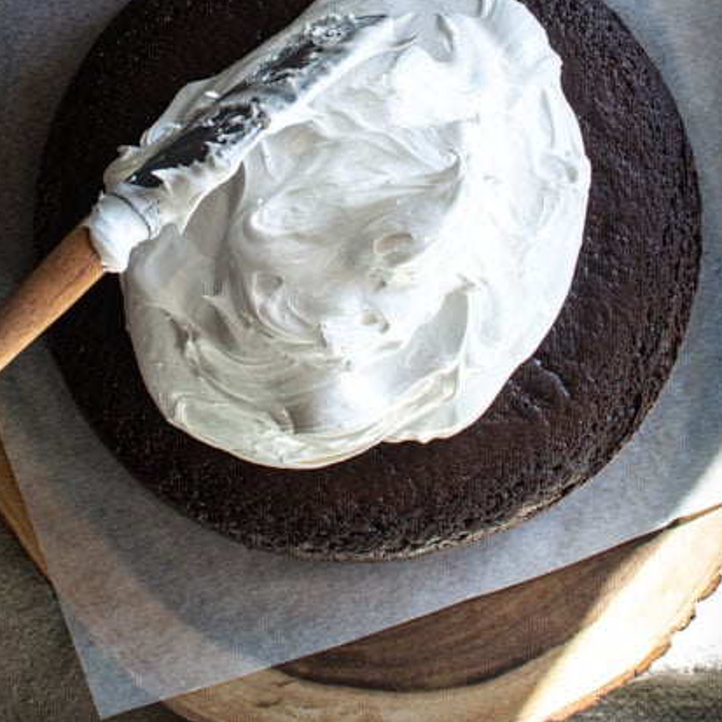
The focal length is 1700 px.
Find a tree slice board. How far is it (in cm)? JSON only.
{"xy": [408, 659], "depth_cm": 62.0}
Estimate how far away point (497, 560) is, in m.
0.62
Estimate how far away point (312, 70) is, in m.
0.54
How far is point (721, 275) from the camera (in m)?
0.63
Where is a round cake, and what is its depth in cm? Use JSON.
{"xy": [539, 394], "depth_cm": 59.0}
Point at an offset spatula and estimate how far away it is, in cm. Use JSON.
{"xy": [145, 207], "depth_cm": 51.2}
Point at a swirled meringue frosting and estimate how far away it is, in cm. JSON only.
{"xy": [371, 240], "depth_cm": 52.5}
